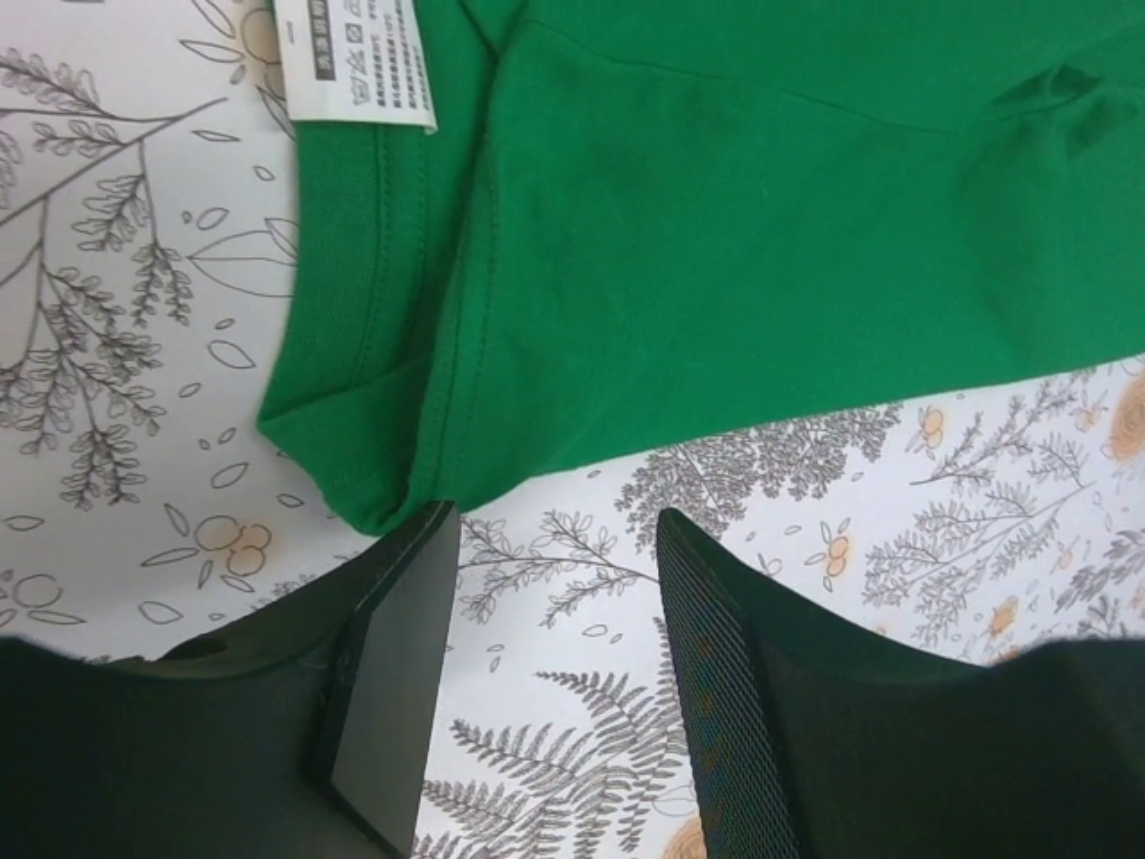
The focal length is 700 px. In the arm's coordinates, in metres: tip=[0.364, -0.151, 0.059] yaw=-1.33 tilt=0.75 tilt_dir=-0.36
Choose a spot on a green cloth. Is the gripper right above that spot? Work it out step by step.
Green cloth: pixel (698, 219)
Going straight down, the gripper lands at: (507, 486)
Offset right in the picture: about 0.050 m
Offset up in the picture: about 0.063 m
Picture right, in the arm's axes = (cos(yaw), sin(yaw)) = (cos(-1.33), sin(-1.33)) = (0.238, -0.971)
Picture up, in the arm's axes = (-sin(yaw), cos(yaw)) = (0.971, 0.238)
Move = offset right * picture right + offset up * picture up = 0.050 * (0.238, -0.971) + 0.063 * (0.971, 0.238) = (0.073, -0.034) m
Target = tip + move = (0.364, -0.151) + (0.073, -0.034) = (0.437, -0.185) m
Distance to move = sqrt(0.073^2 + (-0.034)^2) = 0.081 m
Lined up (within 0.02 m)? 0.081 >= 0.02, so no
